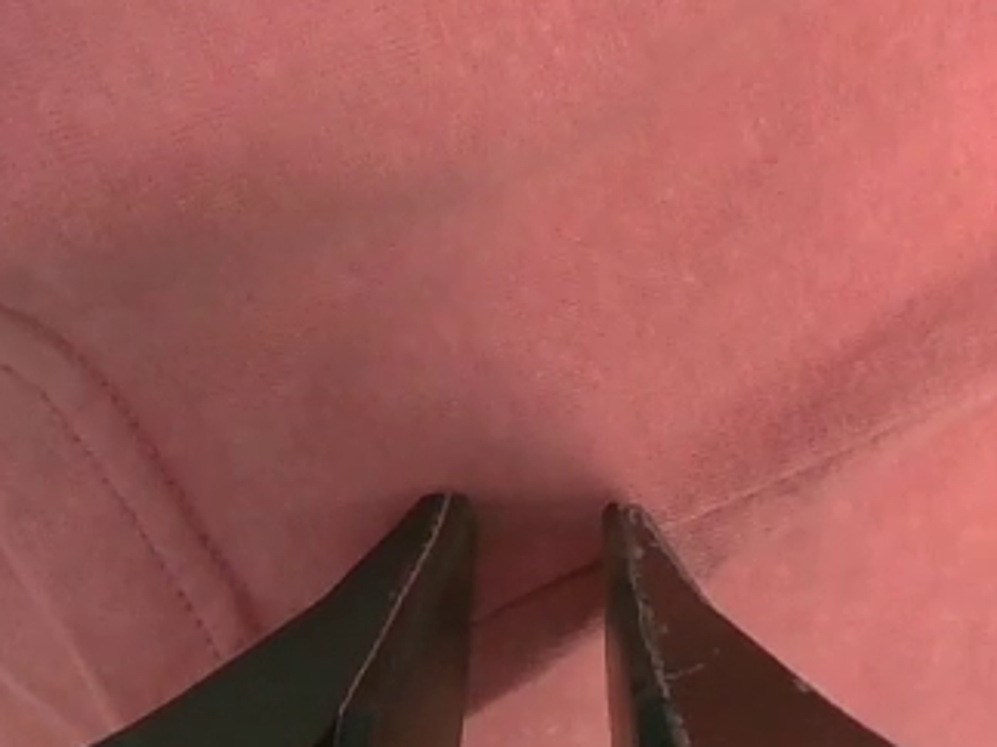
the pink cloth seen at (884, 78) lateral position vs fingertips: 4.2 centimetres right
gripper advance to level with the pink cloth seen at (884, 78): 3.5 centimetres
